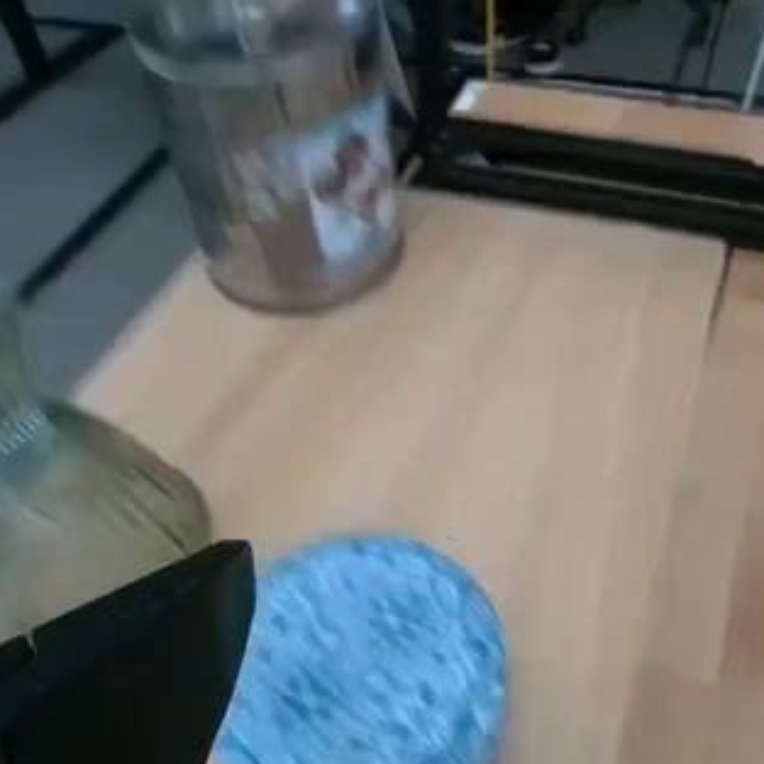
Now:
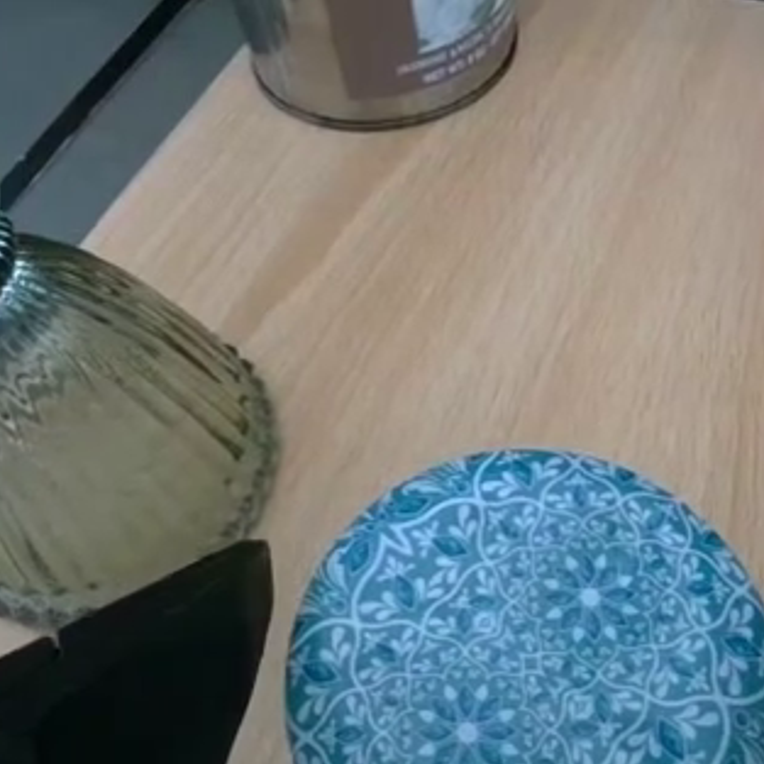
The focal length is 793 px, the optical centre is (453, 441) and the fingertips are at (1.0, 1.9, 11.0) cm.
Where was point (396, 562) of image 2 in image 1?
[277, 603]
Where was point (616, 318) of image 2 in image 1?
[459, 448]
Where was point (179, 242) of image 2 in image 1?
[151, 392]
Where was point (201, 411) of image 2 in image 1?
[161, 518]
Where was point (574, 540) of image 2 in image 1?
[388, 590]
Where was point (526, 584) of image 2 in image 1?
[356, 616]
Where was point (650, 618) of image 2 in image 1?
[427, 632]
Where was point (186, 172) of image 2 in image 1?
[157, 342]
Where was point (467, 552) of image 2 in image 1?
[321, 597]
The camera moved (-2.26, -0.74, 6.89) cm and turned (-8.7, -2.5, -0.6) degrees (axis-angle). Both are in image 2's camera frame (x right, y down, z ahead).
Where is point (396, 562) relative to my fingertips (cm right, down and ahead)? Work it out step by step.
In image 1: (277, 603)
Lens distortion: small
Without the rotation = (277, 603) rotated by (8.7, 2.5, 0.6) degrees = (315, 478)
Shift in y = 478 - 562 = -84 px
Pixels from centre = 478 - 441 = 37 px
Depth = (focal length · move down - pixels from centre · move ahead) / shift = (793 · (-0.74) - 37 · 6.89) / (-84) = (-586.82 - 254.93) / (-84) = -841.75 / (-84) = 10.0 cm
Right of the camera = (x - centre x) · depth / focal length = (396 - 453) · 10.0 / 793 = -0.7 cm
Down from the camera = (y - centre y) · depth / focal length = (562 - 441) · 10.0 / 793 = 1.5 cm
From the fingertips = (right, down, depth) - fingertips = (-0.7, 1.5, 10.0) - (1.0, 1.9, 11.0) = (-1.7, -0.4, -1.0) cm
Between the fingers? yes
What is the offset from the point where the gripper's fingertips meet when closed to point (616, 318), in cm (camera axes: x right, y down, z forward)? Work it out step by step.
In image 1: (459, 448)
Lens distortion: small
Without the rotation = (459, 448) rotated by (8.7, 2.5, 0.6) degrees = (495, 327)
Shift in x = 495 - 616 = -121 px
Pixels from centre = 495 - 453 = 42 px
Depth = (focal length · move right - pixels from centre · move ahead) / shift = (793 · (-2.26) - 42 · 6.89) / (-121) = (-1792.18 - 289.38) / (-121) = -2081.56 / (-121) = 17.2 cm
Right of the camera = (x - centre x) · depth / focal length = (616 - 453) · 17.2 / 793 = 3.5 cm
Down from the camera = (y - centre y) · depth / focal length = (318 - 441) · 17.2 / 793 = -2.7 cm
From the fingertips = (right, down, depth) - fingertips = (3.5, -2.7, 17.2) - (1.0, 1.9, 11.0) = (2.5, -4.6, 6.2) cm
Between the fingers? no
